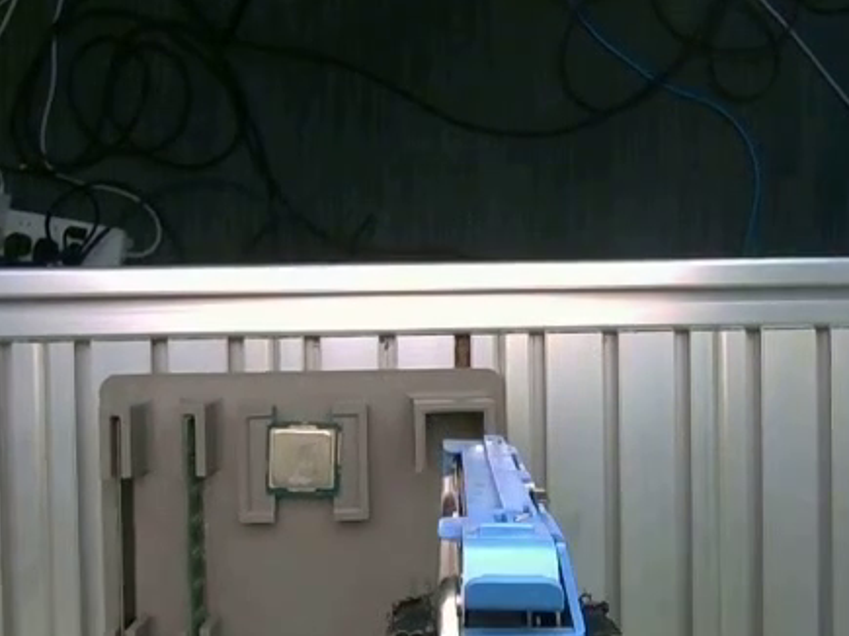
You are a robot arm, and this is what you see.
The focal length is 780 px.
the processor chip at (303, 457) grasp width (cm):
3.5
